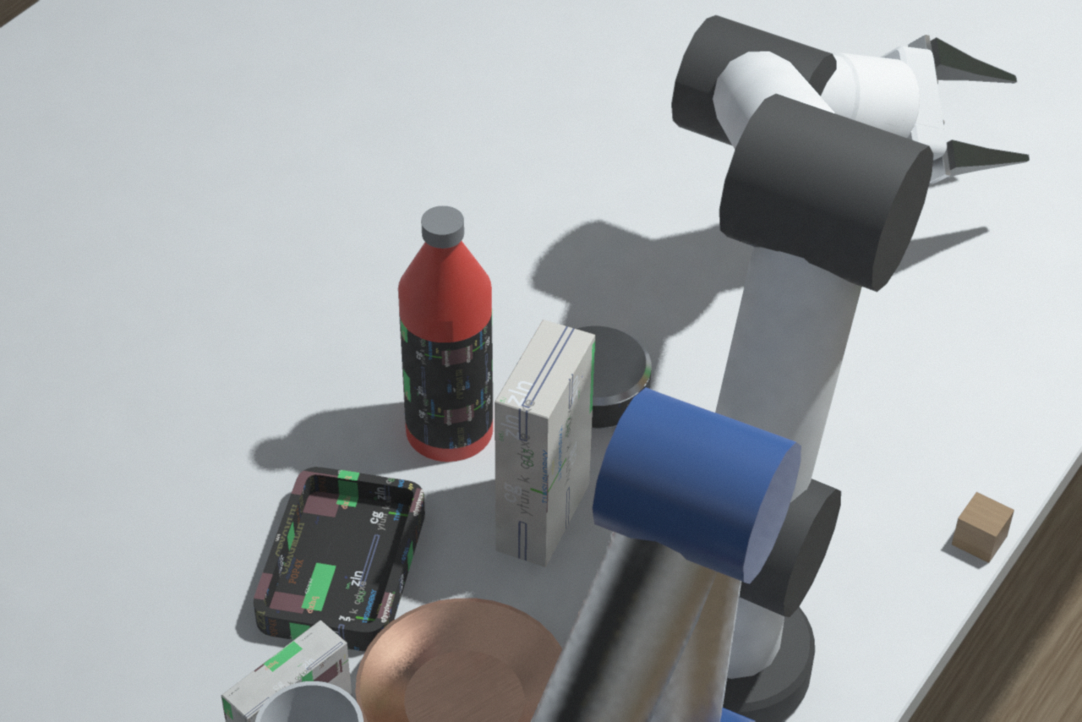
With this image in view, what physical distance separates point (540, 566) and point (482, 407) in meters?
0.130

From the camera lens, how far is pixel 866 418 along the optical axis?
163.6cm

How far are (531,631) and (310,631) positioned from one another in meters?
0.162

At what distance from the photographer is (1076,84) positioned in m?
1.925

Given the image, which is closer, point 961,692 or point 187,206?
point 187,206

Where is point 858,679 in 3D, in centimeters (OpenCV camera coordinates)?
(22.1, 22.1, 146.5)

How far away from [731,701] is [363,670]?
0.252m

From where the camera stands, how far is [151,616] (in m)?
1.497

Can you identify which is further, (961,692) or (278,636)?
(961,692)

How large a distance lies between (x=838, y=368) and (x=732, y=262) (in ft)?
1.593

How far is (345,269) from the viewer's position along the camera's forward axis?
1.747m

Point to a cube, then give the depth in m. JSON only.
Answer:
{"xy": [982, 527], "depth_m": 1.522}

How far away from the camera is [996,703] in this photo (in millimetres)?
2495

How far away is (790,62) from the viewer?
1.554 metres

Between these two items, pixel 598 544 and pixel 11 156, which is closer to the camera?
pixel 598 544

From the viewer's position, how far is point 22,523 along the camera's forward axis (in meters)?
1.555

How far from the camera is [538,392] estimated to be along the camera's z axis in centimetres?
143.1

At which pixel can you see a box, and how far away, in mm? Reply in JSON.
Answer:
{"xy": [290, 669], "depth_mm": 1377}

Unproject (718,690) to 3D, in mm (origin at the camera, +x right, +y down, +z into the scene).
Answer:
(102, 189, 1212)
